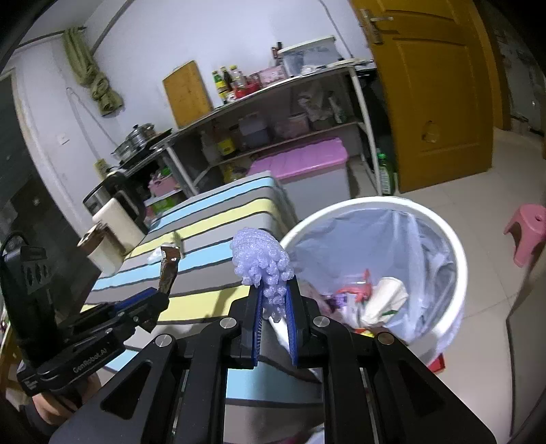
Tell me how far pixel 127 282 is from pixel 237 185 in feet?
1.222

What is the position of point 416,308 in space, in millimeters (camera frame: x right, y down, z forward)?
(223, 122, 249)

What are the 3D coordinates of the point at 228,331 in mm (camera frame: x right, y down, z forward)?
(-16, 38, 71)

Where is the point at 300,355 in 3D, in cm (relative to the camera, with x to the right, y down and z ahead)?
(1.0, 4.3, 6.3)

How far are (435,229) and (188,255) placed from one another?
0.409m

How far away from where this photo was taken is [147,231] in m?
0.575

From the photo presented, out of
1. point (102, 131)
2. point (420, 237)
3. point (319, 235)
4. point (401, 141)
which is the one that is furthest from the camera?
point (102, 131)

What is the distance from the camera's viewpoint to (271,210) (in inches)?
15.97

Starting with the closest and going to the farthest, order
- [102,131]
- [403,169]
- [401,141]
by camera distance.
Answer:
[401,141] < [403,169] < [102,131]

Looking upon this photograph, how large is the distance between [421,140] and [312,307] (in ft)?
3.722

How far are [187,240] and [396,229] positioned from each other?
0.399 m

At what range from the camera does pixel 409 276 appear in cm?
27.4

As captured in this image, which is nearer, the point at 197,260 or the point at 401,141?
the point at 197,260

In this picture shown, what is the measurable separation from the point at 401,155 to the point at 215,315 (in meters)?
1.070

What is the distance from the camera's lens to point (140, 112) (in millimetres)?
1275

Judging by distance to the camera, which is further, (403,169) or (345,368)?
(403,169)

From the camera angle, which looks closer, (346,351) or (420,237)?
(346,351)

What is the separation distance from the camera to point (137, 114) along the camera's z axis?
1.287 meters

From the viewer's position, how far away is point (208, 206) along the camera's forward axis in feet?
1.672

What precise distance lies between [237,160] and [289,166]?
21.07 inches

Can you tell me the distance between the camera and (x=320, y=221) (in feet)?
1.025

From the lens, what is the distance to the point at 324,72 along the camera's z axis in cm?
68.7

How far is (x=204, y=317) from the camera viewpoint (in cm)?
25.0
